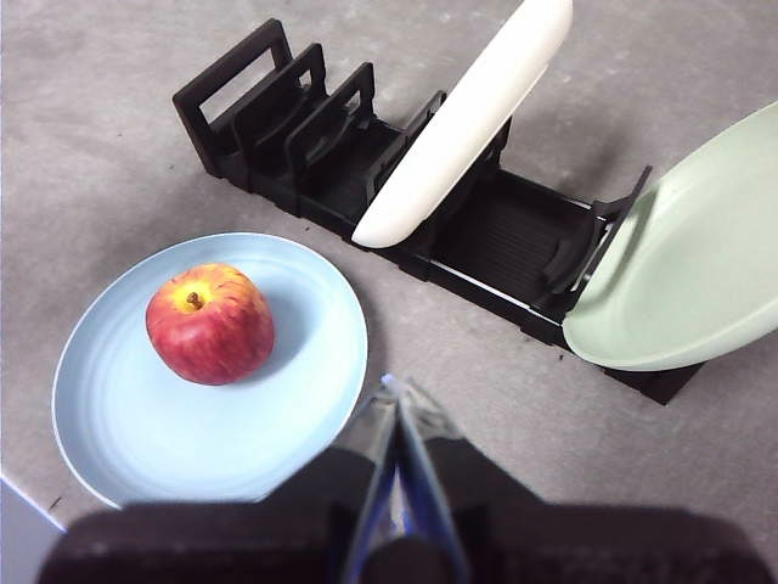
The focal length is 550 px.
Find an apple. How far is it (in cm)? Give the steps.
Location: (209, 319)
Endpoints: (180, 274), (242, 377)
Size in the image = sqrt((242 - 180)^2 + (377 - 274)^2) = 120 px
Real size ≈ 7.2 cm
Depth = focal length * real size / size in the image = 550 * 7.2 / 120 = 33.0 cm
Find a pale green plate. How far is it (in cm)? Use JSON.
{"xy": [682, 291], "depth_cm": 31.2}
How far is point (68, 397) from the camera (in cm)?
34.6
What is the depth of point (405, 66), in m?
0.541
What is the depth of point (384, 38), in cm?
56.7
